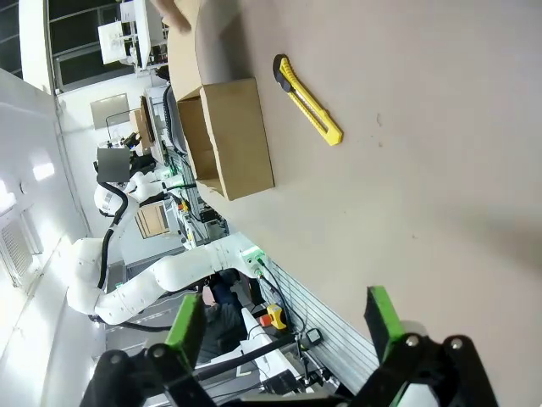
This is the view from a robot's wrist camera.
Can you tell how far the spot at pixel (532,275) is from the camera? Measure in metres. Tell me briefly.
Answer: In camera coordinates, the spot at pixel (532,275) has a depth of 0.156 metres.
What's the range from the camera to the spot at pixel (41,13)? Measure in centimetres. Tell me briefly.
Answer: Measured from the camera, the spot at pixel (41,13) is 360.4 centimetres away.
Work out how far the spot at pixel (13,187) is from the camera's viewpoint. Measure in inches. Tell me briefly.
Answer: The distance between the lens and the spot at pixel (13,187) is 99.2 inches.
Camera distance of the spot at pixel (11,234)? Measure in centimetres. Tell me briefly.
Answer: In this image, the depth of the spot at pixel (11,234) is roughly 226.3 centimetres.
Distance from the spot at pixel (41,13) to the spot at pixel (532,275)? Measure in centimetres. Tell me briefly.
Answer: distance from the spot at pixel (532,275) to the spot at pixel (41,13) is roughly 668.6 centimetres
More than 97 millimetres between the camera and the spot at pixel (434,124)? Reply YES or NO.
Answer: YES
